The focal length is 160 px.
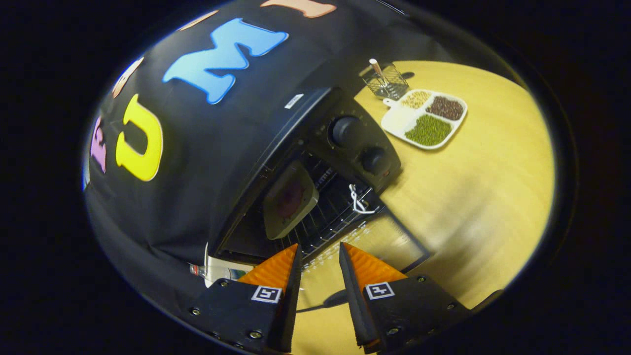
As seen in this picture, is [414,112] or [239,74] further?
[239,74]

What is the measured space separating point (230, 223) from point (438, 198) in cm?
28.6

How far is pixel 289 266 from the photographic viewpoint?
9.6cm

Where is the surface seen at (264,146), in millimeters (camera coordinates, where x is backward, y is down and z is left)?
(-165, -44, 57)

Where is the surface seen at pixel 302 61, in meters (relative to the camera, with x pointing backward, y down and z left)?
(-0.375, -0.445, 0.047)

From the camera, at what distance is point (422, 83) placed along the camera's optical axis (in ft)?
0.884

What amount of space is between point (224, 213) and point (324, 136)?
186mm

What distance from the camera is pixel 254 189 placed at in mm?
160

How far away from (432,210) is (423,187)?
0.044 m

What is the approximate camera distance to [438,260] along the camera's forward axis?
132 millimetres

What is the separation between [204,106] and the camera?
0.353 m

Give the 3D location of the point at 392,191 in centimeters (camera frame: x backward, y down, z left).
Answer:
(-23.9, 1.8, -12.4)

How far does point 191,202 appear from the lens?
49.4 centimetres

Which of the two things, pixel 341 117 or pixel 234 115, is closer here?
pixel 341 117

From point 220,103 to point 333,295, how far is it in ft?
2.018

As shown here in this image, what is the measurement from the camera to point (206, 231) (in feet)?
1.892

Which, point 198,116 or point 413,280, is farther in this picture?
point 198,116

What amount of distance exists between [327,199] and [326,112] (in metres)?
0.173

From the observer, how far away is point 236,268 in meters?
0.340

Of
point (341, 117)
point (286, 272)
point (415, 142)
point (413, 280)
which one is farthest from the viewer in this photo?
point (415, 142)

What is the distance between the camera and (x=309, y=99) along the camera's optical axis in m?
0.138

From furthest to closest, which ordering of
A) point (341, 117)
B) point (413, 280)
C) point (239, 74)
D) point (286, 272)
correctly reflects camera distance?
point (239, 74)
point (341, 117)
point (286, 272)
point (413, 280)

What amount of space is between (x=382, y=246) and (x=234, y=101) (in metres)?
0.562
